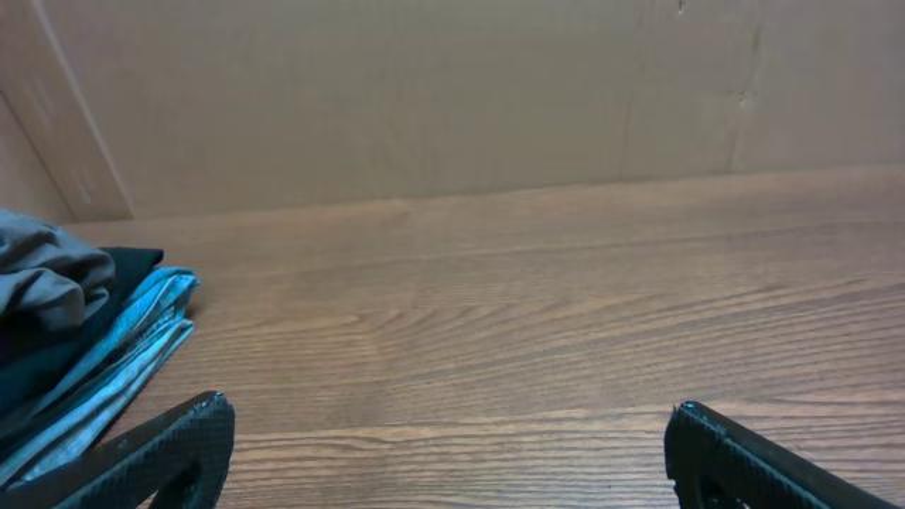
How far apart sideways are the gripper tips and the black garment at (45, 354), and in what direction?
Left: 9.5 inches.
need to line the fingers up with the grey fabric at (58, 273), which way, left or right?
Left.
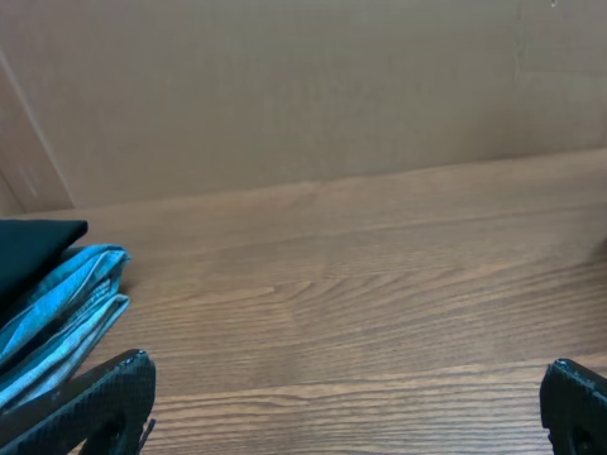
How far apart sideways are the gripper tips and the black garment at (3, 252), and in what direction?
Left: 10.9 inches.
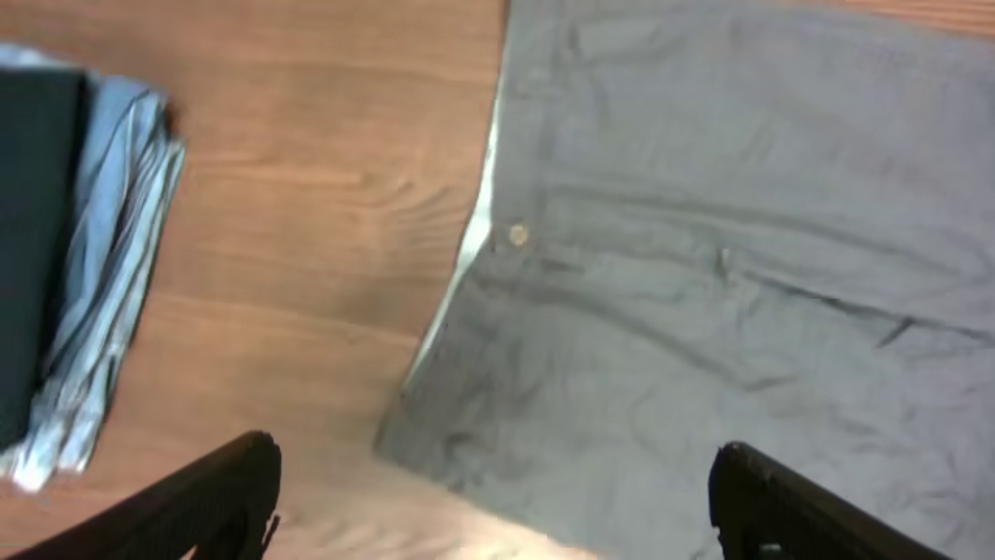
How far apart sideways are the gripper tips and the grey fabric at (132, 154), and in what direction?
Left: 10.4 inches.
